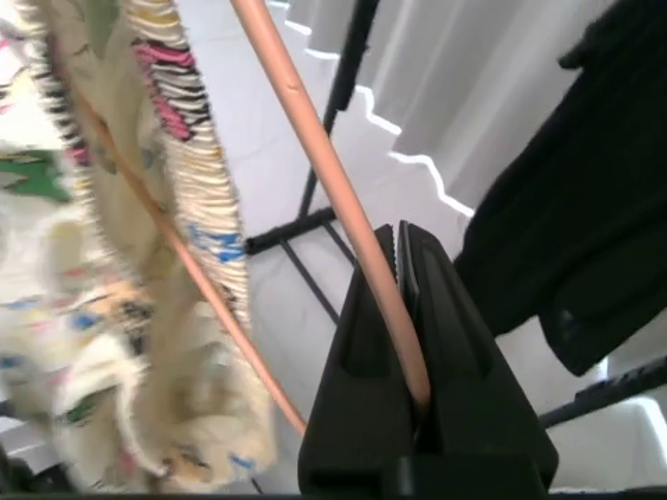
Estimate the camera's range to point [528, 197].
2.1 ft.
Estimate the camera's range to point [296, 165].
4.6 ft.
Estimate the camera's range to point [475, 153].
4.9 ft.
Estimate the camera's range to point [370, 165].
4.8 ft.
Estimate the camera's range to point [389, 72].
5.4 ft.
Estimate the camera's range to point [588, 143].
1.8 ft.
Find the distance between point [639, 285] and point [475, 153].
3.9 ft.
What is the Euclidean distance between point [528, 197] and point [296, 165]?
2.8 ft.
